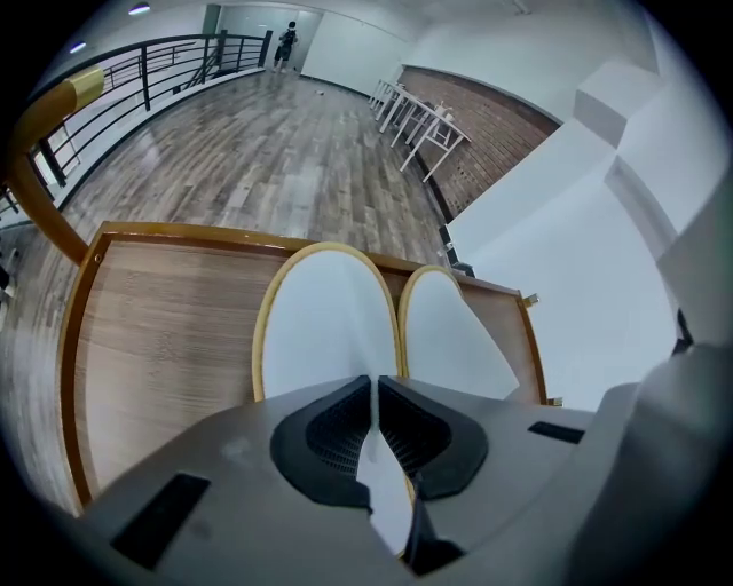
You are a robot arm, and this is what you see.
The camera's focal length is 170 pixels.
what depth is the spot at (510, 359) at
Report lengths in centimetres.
22.8

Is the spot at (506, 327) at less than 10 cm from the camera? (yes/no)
No

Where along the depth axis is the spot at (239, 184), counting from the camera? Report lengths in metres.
0.838

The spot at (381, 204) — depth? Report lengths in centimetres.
131.7

